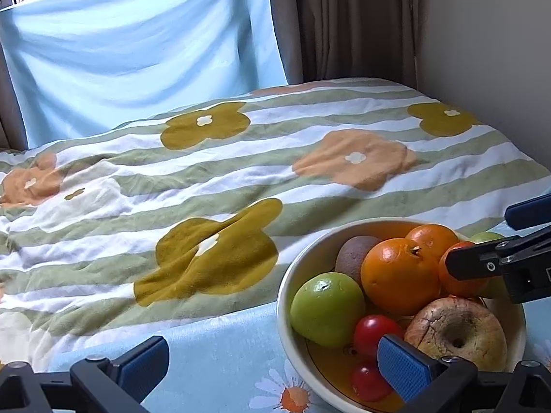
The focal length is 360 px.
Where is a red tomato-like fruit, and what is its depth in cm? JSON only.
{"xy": [368, 332], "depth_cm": 22.7}
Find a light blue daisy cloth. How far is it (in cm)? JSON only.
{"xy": [231, 384], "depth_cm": 26.1}
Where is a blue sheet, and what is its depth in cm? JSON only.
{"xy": [177, 33], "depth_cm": 116.0}
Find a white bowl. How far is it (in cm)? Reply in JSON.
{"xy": [317, 260], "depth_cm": 30.6}
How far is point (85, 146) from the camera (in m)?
0.951
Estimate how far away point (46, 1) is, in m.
0.890
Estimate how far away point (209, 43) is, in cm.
122.7
